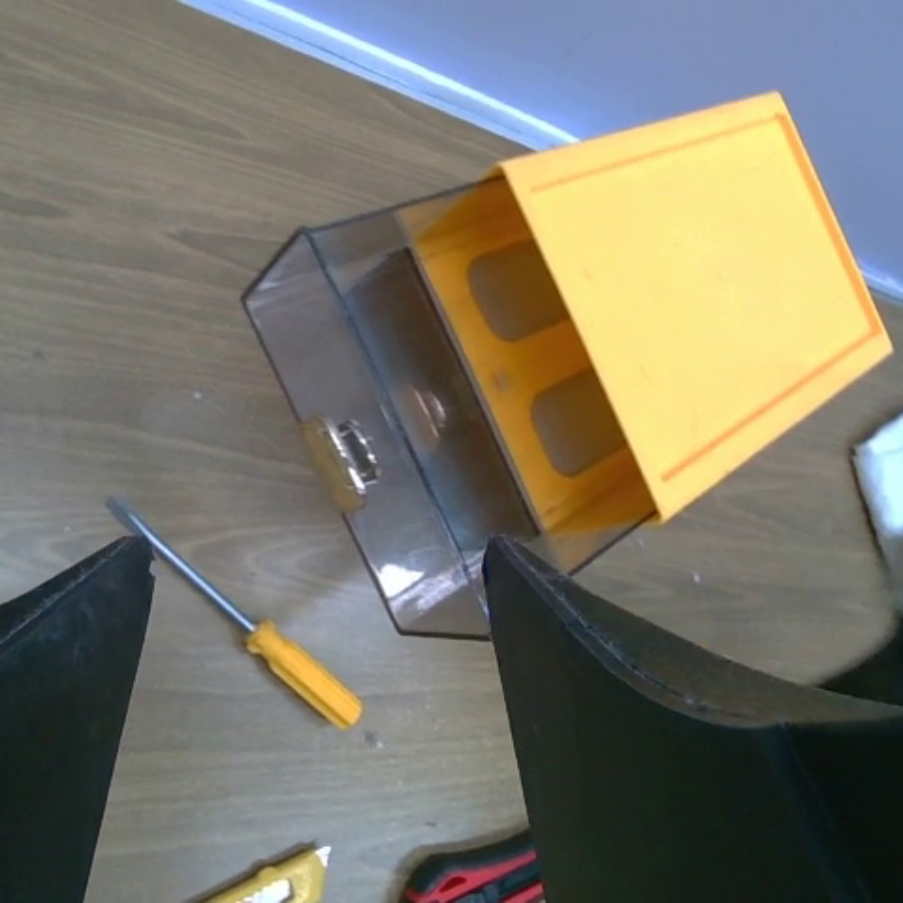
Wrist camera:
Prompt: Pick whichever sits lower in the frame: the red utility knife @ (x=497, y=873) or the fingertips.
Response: The red utility knife @ (x=497, y=873) is lower in the frame.

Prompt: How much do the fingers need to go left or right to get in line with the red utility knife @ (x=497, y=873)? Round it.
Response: It comes to 3 inches to the right.

